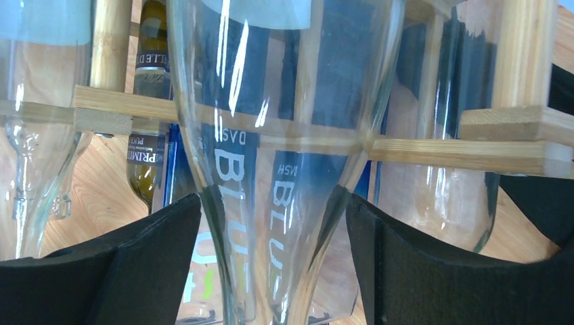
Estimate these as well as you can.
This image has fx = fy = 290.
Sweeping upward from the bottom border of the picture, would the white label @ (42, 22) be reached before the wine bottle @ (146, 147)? no
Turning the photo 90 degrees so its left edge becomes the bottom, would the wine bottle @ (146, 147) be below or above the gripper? below
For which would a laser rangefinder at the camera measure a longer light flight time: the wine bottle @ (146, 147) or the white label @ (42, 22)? the wine bottle
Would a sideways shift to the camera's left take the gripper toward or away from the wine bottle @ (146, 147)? toward
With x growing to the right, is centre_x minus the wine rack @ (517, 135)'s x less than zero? yes
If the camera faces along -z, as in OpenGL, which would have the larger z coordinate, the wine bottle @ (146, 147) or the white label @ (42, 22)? the white label
